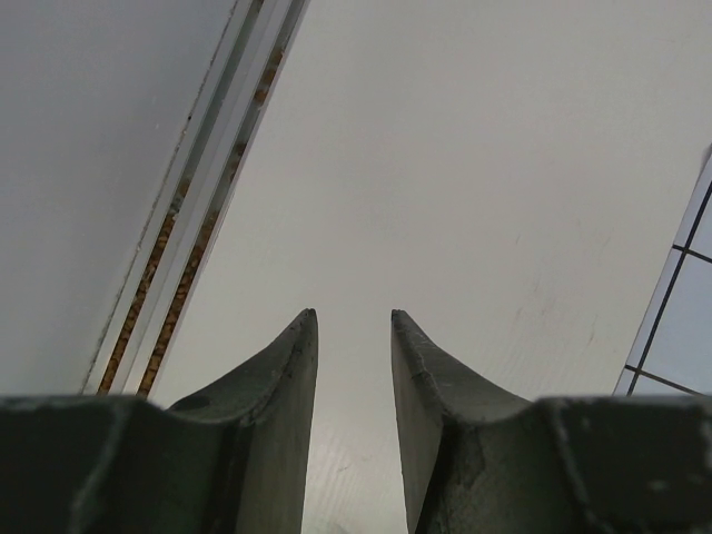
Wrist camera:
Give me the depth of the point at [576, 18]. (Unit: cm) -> 27.4
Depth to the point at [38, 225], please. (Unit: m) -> 0.226
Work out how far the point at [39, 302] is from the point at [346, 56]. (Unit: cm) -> 23.8
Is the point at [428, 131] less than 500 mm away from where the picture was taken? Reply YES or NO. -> YES.
